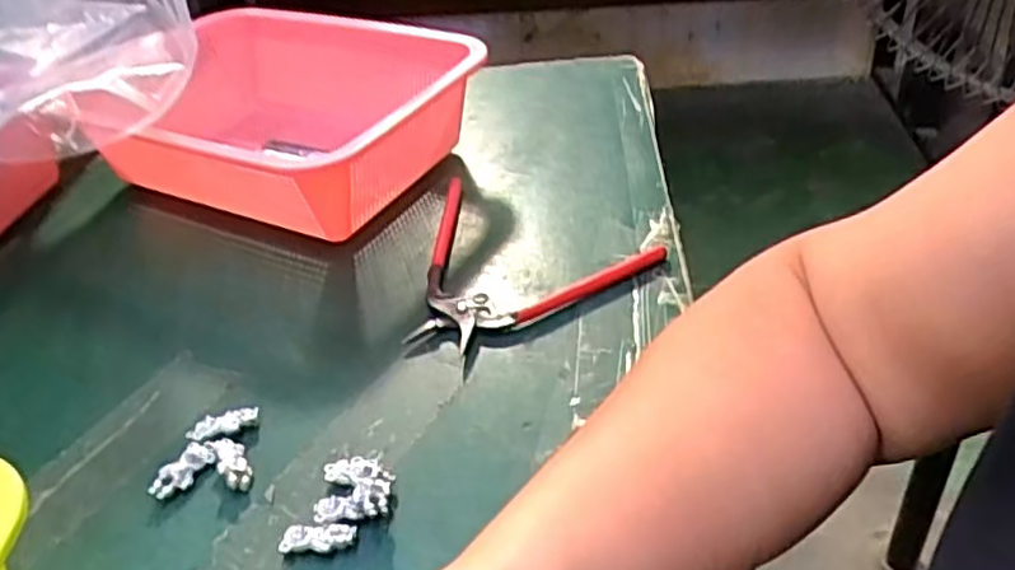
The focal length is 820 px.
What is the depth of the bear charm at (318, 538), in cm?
33.2
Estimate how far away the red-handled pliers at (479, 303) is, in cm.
48.8
